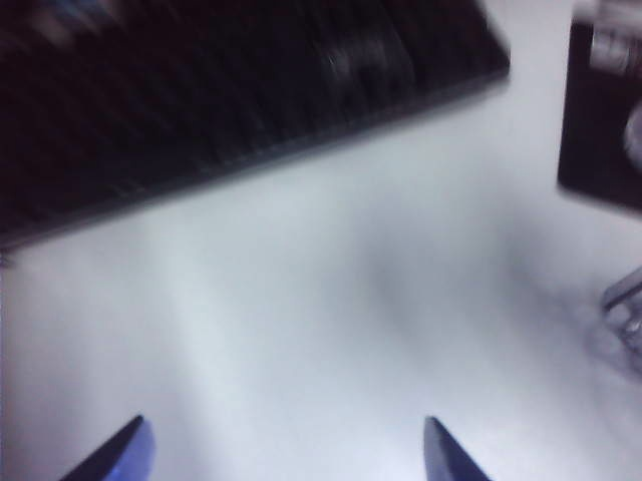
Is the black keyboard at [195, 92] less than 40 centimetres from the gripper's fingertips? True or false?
true

